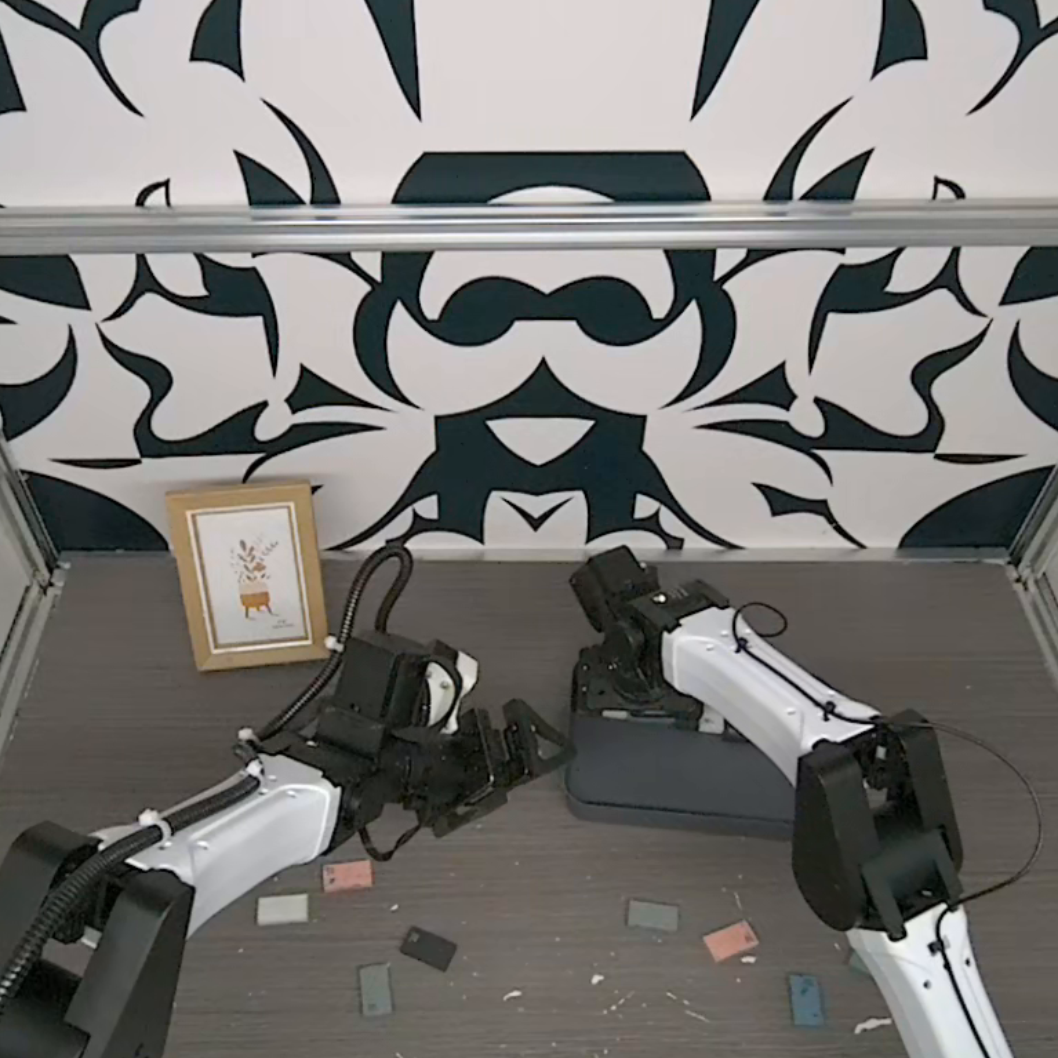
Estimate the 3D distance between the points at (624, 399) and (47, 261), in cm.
58.2
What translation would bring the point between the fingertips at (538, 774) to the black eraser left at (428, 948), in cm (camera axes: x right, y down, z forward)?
-9.7, 15.8, 3.3
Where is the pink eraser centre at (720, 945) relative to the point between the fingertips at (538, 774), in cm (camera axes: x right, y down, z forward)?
16.3, 15.4, 2.9
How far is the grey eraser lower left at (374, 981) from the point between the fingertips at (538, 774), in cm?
22.8
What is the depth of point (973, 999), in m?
0.672
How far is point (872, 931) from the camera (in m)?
0.672
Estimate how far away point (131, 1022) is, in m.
0.476
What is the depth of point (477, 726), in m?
0.811
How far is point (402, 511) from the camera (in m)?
1.215
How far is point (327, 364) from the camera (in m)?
1.077
